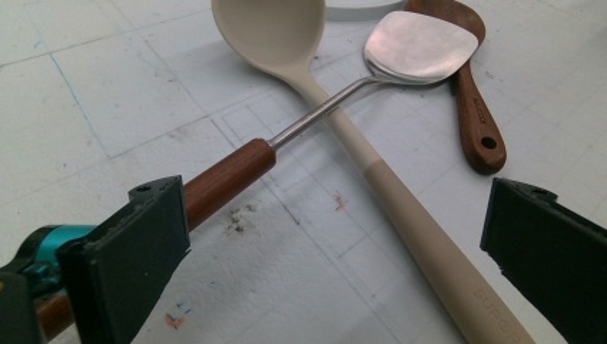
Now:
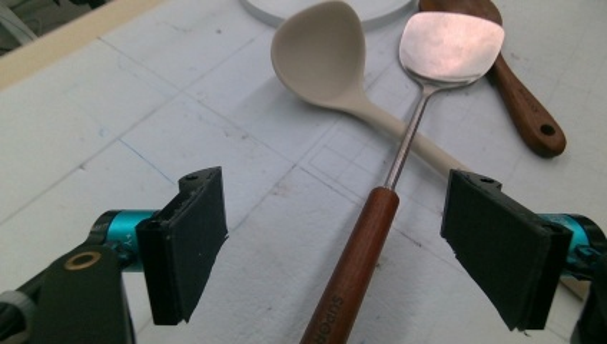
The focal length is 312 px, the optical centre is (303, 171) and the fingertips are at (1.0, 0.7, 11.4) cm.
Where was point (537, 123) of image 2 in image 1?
[480, 134]
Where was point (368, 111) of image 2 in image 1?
[305, 83]
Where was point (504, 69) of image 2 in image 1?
[466, 78]
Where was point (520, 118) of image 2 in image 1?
[465, 126]
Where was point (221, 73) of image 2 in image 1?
[181, 24]
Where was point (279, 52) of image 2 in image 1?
[226, 7]
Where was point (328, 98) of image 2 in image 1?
[270, 63]
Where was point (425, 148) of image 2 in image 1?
[343, 127]
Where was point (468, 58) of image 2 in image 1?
[433, 60]
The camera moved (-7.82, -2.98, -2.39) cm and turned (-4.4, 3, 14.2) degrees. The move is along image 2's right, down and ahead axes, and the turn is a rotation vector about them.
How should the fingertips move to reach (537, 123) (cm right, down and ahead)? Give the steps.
Match in image 1: (480, 134)
Lens distortion: small
With the camera's turn undone = (480, 134) rotated by (4.4, -3, -14.2) degrees = (445, 71)
Shift in x = 445 - 537 = -92 px
Pixels from centre = 445 - 303 = 142 px
Depth = (focal length × move right - pixels from centre × move ahead) / shift = (312 × (-7.82) - 142 × (-2.39)) / (-92) = (-2439.84 - (-339.38)) / (-92) = -2100.46 / (-92) = 22.8 cm
Right of the camera ≈ 17.3 cm
Down from the camera ≈ -3.5 cm
From the fingertips = (right, down, depth) - fingertips = (17.3, -3.5, 22.8) - (1.0, 0.7, 11.4) = (16.3, -4.2, 11.4) cm
Between the fingers? no
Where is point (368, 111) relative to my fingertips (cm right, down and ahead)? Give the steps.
Match in image 1: (305, 83)
Lens distortion: small
With the camera's turn undone = (305, 83) rotated by (4.4, -3, -14.2) degrees = (263, 61)
Shift in x = 263 - 368 = -105 px
Pixels from centre = 263 - 303 = -40 px
Depth = (focal length × move right - pixels from centre × move ahead) / shift = (312 × (-7.82) - (-40) × (-2.39)) / (-105) = (-2439.84 - 95.6) / (-105) = -2535.44 / (-105) = 24.1 cm
Right of the camera = (x - centre x) × depth / focal length = (368 - 303) × 24.1 / 312 = 5.0 cm
Down from the camera = (y - centre y) × depth / focal length = (111 - 171) × 24.1 / 312 = -4.6 cm
From the fingertips = (right, down, depth) - fingertips = (5.0, -4.6, 24.1) - (1.0, 0.7, 11.4) = (4.0, -5.3, 12.7) cm
Between the fingers? no
